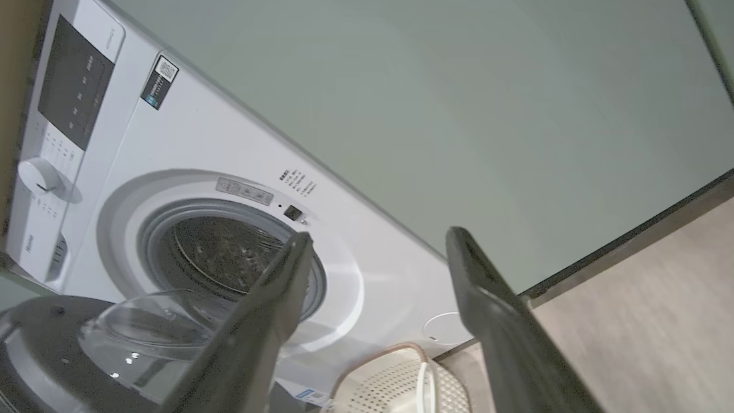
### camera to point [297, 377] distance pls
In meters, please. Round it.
0.79 meters

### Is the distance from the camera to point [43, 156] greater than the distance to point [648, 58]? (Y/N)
Y

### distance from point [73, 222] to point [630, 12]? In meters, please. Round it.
0.84 meters

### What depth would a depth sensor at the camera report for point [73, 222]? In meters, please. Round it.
0.54 meters

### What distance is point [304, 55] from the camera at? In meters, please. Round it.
0.36 meters

